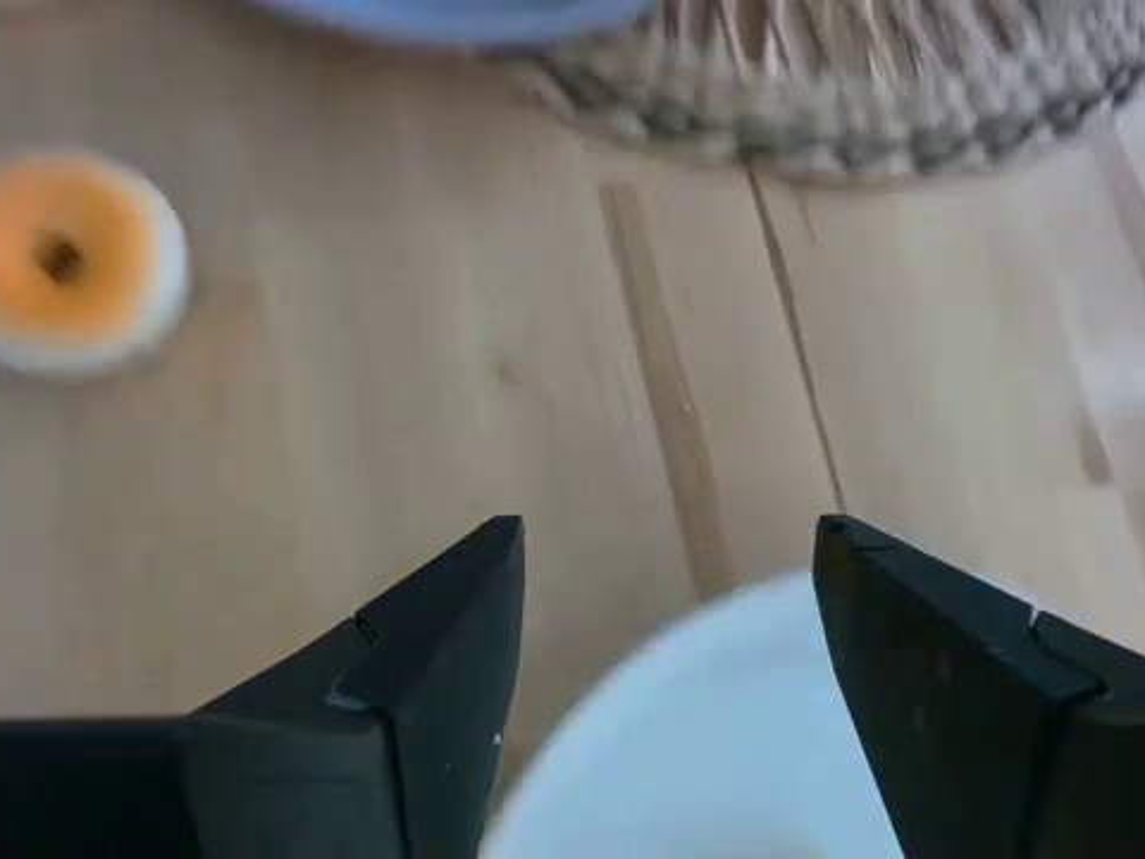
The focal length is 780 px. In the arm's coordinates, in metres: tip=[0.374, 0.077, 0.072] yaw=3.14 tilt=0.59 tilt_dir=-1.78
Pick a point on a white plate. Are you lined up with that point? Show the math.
White plate: at (700, 764)
Where the gripper would land: (609, 574)
Gap right in the picture ≈ 0.022 m
Gap up in the picture ≈ -0.044 m
Picture right, in the arm's axes = (cos(yaw), sin(yaw)) = (cos(3.14), sin(3.14)) = (-1.000, 0.002)
Picture up, in the arm's axes = (-sin(yaw), cos(yaw)) = (-0.002, -1.000)
Move = gap right · picture right + gap up · picture up = 0.022 · (-1.000, 0.002) + (-0.044) · (-0.002, -1.000) = (-0.022, 0.044) m
New position = tip + move = (0.374, 0.077) + (-0.022, 0.044) = (0.352, 0.121) m
Distance to move = √((-0.022)² + 0.044²) = 0.049 m
Lined up (within 0.02 m)? 0.049 ≥ 0.02, so no
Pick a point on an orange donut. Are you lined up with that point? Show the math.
Orange donut: at (58, 254)
Where the gripper would land: (609, 574)
Gap right in the picture ≈ -0.123 m
Gap up in the picture ≈ 0.066 m
Picture right, in the arm's axes = (cos(yaw), sin(yaw)) = (cos(3.14), sin(3.14)) = (-1.000, 0.002)
Picture up, in the arm's axes = (-sin(yaw), cos(yaw)) = (-0.002, -1.000)
Move = gap right · picture right + gap up · picture up = -0.123 · (-1.000, 0.002) + 0.066 · (-0.002, -1.000) = (0.123, -0.066) m
New position = tip + move = (0.374, 0.077) + (0.123, -0.066) = (0.497, 0.011) m
Distance to move = √(0.123² + (-0.066)²) = 0.140 m
Lined up (within 0.02 m)? 0.140 ≥ 0.02, so no
